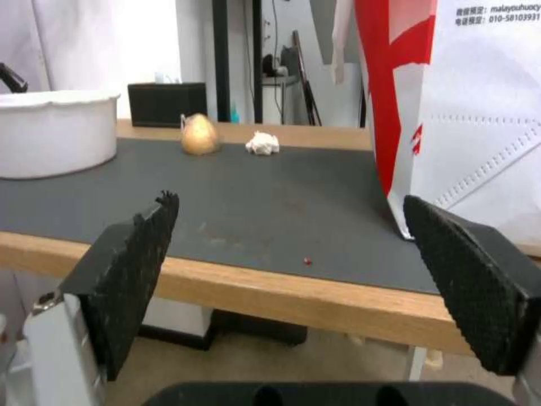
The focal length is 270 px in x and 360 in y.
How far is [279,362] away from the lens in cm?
117.7

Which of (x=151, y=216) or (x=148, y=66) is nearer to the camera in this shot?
(x=151, y=216)

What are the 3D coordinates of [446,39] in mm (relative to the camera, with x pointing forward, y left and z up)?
(240, -155, 106)

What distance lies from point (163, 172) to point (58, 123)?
16.5cm

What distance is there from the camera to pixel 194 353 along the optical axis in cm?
120.5

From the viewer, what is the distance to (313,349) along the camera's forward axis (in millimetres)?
1234

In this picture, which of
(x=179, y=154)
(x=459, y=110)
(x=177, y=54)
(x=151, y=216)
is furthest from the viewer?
(x=177, y=54)

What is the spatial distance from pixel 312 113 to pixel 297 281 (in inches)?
106.76

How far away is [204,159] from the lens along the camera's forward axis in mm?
540

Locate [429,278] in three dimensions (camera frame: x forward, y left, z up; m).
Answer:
(0.241, -0.141, -0.052)

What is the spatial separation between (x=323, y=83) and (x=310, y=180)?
277.9 cm

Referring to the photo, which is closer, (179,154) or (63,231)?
(63,231)

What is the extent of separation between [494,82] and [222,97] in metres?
0.938

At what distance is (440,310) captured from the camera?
0.694 ft

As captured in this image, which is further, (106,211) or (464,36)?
(106,211)

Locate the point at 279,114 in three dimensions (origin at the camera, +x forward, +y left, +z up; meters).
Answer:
(2.041, -0.070, 0.477)

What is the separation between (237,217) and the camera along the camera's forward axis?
341 millimetres

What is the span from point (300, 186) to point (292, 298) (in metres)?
0.209

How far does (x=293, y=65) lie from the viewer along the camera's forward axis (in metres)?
2.623

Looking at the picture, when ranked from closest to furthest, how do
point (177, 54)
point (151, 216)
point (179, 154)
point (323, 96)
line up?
point (151, 216), point (179, 154), point (177, 54), point (323, 96)

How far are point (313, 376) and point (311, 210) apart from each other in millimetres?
948

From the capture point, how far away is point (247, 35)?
151.1 cm

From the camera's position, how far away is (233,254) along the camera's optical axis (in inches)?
10.91
